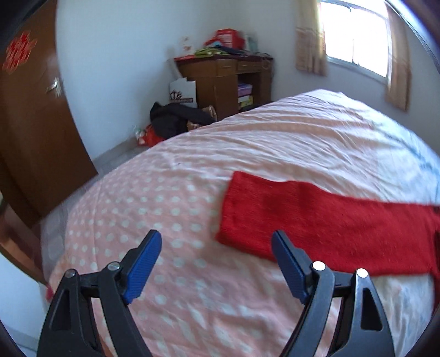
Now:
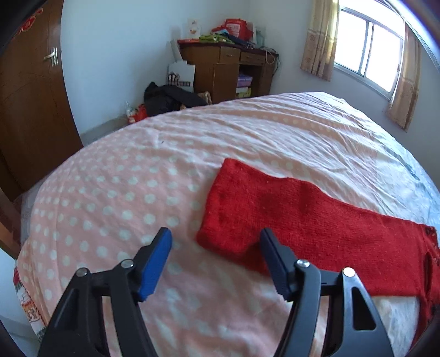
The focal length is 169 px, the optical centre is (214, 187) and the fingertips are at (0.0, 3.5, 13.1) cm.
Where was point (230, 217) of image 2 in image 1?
[242, 219]
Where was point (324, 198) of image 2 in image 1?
[322, 194]
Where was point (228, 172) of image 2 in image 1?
[237, 183]
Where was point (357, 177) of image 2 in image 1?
[356, 170]
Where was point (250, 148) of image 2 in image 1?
[254, 160]
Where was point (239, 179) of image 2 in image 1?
[246, 187]
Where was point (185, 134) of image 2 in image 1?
[197, 154]
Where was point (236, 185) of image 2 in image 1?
[244, 192]
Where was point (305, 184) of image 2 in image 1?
[304, 184]
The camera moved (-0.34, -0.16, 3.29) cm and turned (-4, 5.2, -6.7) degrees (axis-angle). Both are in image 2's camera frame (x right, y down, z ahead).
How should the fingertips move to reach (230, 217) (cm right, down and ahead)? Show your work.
In image 1: (242, 219)
Lens distortion: small
Corrected for the turn = (242, 219) rotated by (4, -5.2, 6.7) degrees = (223, 209)
Disparity in y = 209 - 217 = -8 px, too small to triangulate
Estimated depth: about 11.8 cm
Right of the camera = (x - centre x) * depth / focal length = (230 - 214) * 11.8 / 169 = 1.1 cm
Down from the camera = (y - centre y) * depth / focal length = (217 - 187) * 11.8 / 169 = 2.1 cm
Offset = (right, down, depth) - fingertips = (1.1, 2.1, 11.8) - (0.0, 3.5, 13.1) = (1.1, -1.4, -1.3) cm
Would the fingertips close on that exact spot? maybe
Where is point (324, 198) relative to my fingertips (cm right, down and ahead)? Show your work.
In image 1: (322, 194)
Lens distortion: large, but it mostly cancels out here
Corrected for the turn = (322, 194) rotated by (4, -5.2, 6.7) degrees = (301, 193)
Disparity in x = 301 - 324 = -23 px
Pixels from centre = 301 - 214 = 87 px
Depth = (focal length * move right - pixels from centre * move ahead) / disparity = (169 * (-0.34) - 87 * 3.29) / (-23) = (-57.46 - 286.23) / (-23) = -343.69 / (-23) = 14.9 cm
Right of the camera: about 11.4 cm
Down from the camera: about 1.1 cm
Offset = (right, down, depth) - fingertips = (11.4, 1.1, 14.9) - (0.0, 3.5, 13.1) = (11.4, -2.4, 1.8) cm
Would the fingertips close on that exact spot? no
